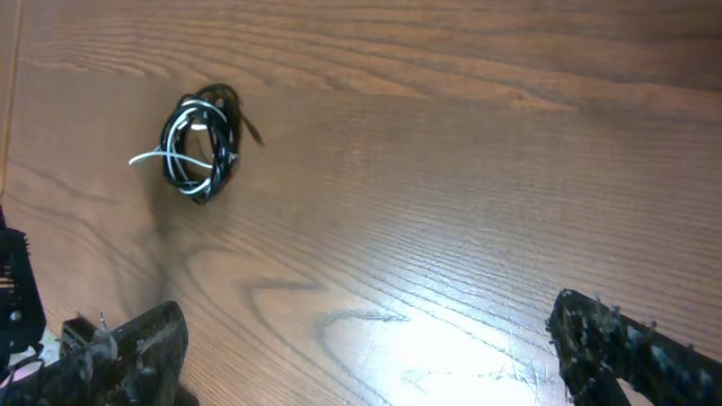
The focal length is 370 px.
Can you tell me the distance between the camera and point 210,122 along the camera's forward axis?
1.237ft

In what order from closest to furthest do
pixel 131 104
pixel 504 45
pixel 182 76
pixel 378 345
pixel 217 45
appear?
pixel 504 45, pixel 378 345, pixel 217 45, pixel 182 76, pixel 131 104

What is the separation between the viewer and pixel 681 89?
0.214 metres

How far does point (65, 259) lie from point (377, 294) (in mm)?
573

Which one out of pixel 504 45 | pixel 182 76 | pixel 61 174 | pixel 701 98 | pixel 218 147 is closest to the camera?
pixel 701 98

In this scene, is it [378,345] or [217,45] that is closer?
[378,345]

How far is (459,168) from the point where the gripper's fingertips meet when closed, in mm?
208

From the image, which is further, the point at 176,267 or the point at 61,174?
the point at 61,174

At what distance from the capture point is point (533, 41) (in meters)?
0.254

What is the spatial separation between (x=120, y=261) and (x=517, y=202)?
1.722 ft

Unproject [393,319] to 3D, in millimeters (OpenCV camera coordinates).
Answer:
(30, 98, 303)

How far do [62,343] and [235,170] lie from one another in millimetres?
443

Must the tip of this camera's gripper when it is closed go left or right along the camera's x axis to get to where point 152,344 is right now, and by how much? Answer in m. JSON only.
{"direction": "left", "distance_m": 0.046}

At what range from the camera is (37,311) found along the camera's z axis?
28.8 cm

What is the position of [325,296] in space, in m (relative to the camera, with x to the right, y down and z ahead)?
(-0.029, 0.087, 0.338)

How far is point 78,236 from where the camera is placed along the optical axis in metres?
0.578

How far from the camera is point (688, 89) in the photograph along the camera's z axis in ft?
0.697

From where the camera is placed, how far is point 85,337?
0.530 metres

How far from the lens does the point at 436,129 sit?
28.8 cm

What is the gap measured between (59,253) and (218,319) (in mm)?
401

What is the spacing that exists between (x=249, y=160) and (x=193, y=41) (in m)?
0.176

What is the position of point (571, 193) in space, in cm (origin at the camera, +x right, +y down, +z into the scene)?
(14.2, -0.5, 24.1)

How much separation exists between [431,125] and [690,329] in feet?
0.676

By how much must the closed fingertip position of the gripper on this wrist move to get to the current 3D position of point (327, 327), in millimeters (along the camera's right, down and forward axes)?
(-27, 81, 242)

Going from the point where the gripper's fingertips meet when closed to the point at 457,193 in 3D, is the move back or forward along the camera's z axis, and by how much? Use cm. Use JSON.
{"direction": "forward", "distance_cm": 18.4}

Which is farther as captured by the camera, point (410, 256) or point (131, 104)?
point (131, 104)

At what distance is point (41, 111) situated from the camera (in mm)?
645
